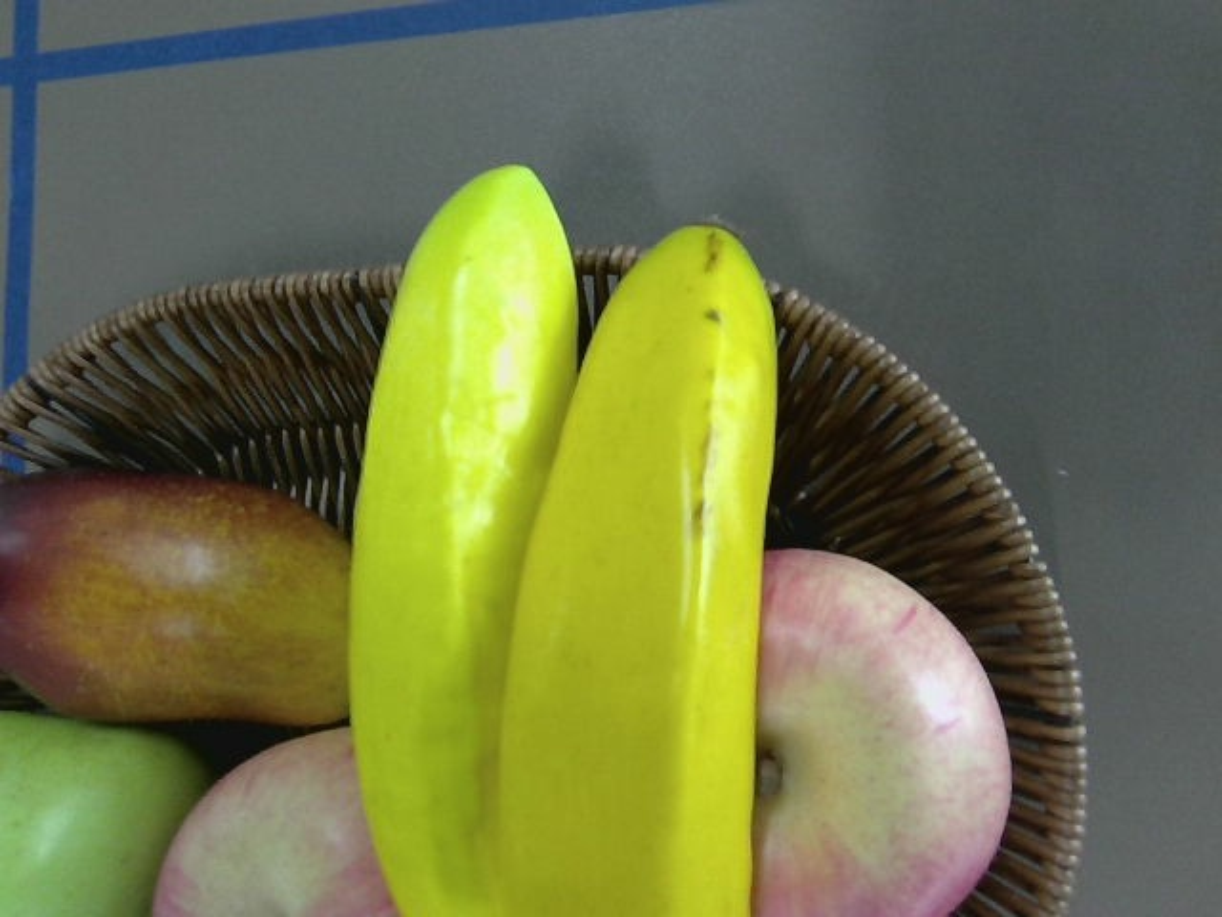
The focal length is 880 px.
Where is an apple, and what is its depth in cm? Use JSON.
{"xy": [884, 753], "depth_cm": 15.8}
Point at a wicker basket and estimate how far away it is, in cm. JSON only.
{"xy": [243, 377], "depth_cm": 25.9}
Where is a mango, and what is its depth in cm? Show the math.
Position in the image: (167, 597)
Endpoints: (171, 718), (176, 474)
Span in pixels = sqrt((176 - 171)**2 + (718 - 474)**2) = 244 px
Actual span ~ 6.3 cm
Distance = focal length * actual span / span in pixels = 880 * 6.3 / 244 = 22.7 cm
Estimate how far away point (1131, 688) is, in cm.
22.7
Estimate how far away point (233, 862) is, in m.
0.19
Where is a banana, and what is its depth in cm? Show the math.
Position in the image: (631, 682)
Endpoints: (524, 566), (760, 579)
Span in pixels = sqrt((760 - 524)**2 + (579 - 566)**2) = 236 px
Actual span ~ 4.1 cm
Distance = focal length * actual span / span in pixels = 880 * 4.1 / 236 = 15.3 cm
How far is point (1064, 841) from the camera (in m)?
0.19
